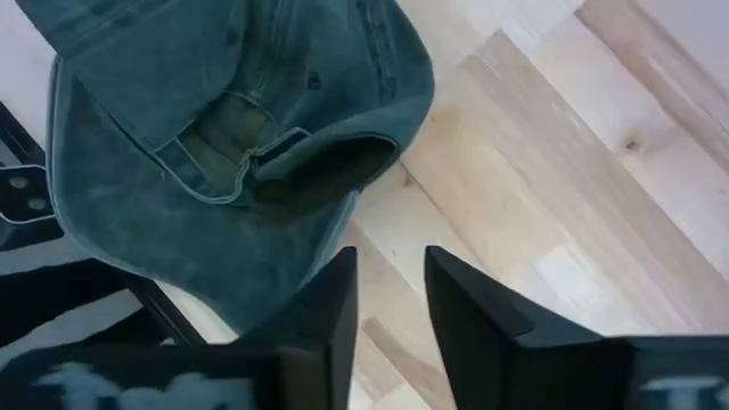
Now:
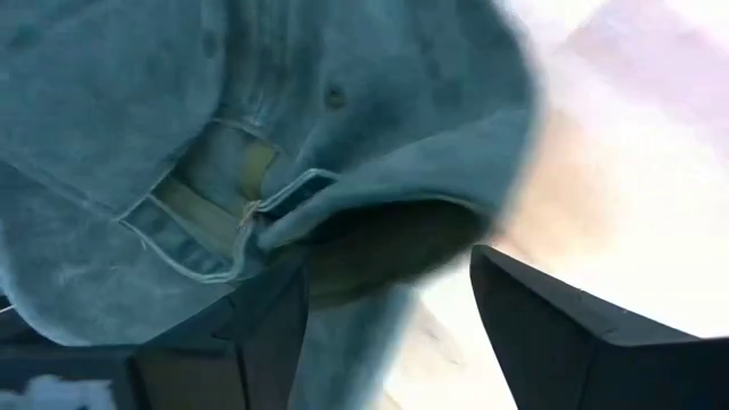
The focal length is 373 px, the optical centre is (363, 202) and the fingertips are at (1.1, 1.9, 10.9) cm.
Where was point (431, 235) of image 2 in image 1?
[365, 162]
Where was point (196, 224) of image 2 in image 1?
[203, 165]
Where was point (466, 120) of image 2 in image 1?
[395, 102]
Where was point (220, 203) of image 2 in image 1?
[221, 150]
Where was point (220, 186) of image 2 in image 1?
[221, 139]
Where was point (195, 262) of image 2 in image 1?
[204, 190]
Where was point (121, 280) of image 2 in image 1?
[137, 203]
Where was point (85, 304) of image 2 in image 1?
[107, 218]
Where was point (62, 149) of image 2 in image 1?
[131, 95]
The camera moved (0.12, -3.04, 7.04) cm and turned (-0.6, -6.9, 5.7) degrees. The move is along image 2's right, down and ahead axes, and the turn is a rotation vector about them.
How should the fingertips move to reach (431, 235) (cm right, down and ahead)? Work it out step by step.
In image 1: (365, 162)
Lens distortion: small
With the camera's turn undone = (365, 162) rotated by (0.6, 6.9, -5.7) degrees = (406, 155)
Shift in y = 155 - 235 = -80 px
Pixels from centre = 155 - 202 = -47 px
Depth = (focal length * move down - pixels from centre * move ahead) / shift = (373 * (-3.04) - (-47) * 7.04) / (-80) = (-1133.92 - (-330.88)) / (-80) = -803.04 / (-80) = 10.0 cm
Right of the camera = (x - centre x) * depth / focal length = (431 - 363) * 10.0 / 373 = 1.8 cm
Down from the camera = (y - centre y) * depth / focal length = (235 - 202) * 10.0 / 373 = 0.9 cm
From the fingertips = (right, down, depth) - fingertips = (1.8, 0.9, 10.0) - (1.1, 1.9, 10.9) = (0.7, -1.0, -0.9) cm
Would the fingertips close on that exact spot? maybe
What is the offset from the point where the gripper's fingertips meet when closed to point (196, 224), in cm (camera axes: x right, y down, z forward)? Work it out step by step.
In image 1: (203, 165)
Lens distortion: small
With the camera's turn undone = (203, 165) rotated by (0.6, 6.9, -5.7) degrees = (251, 176)
Shift in x = 251 - 196 = 55 px
Pixels from centre = 251 - 363 = -112 px
Depth = (focal length * move right - pixels from centre * move ahead) / shift = (373 * 0.12 - (-112) * 7.04) / 55 = (44.76 - (-788.48)) / 55 = 833.24 / 55 = 15.1 cm
Right of the camera = (x - centre x) * depth / focal length = (196 - 363) * 15.1 / 373 = -6.8 cm
Down from the camera = (y - centre y) * depth / focal length = (224 - 202) * 15.1 / 373 = 0.9 cm
From the fingertips = (right, down, depth) - fingertips = (-6.8, 0.9, 15.1) - (1.1, 1.9, 10.9) = (-7.9, -1.0, 4.2) cm
Would the fingertips close on that exact spot? no
